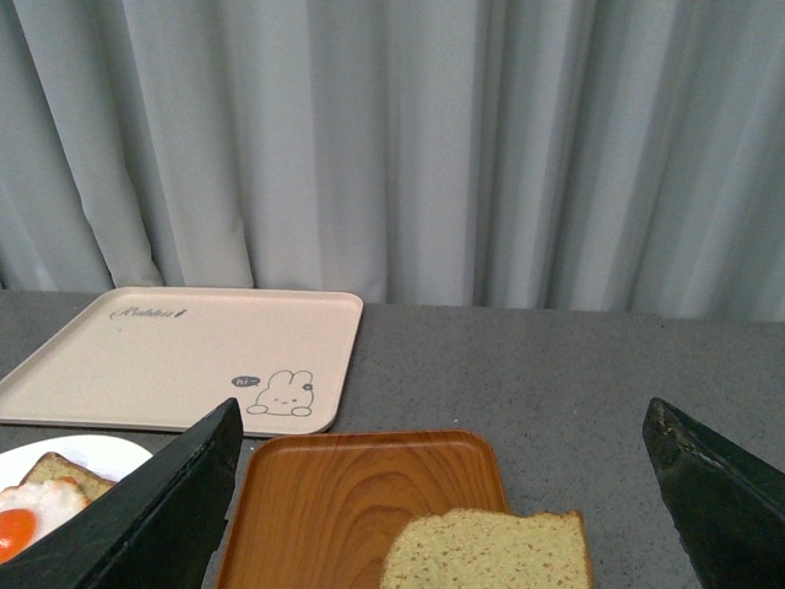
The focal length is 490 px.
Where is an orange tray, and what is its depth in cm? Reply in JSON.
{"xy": [350, 492], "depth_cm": 41.8}
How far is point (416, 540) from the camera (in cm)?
36.0
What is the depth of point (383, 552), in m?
0.37
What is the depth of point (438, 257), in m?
0.66
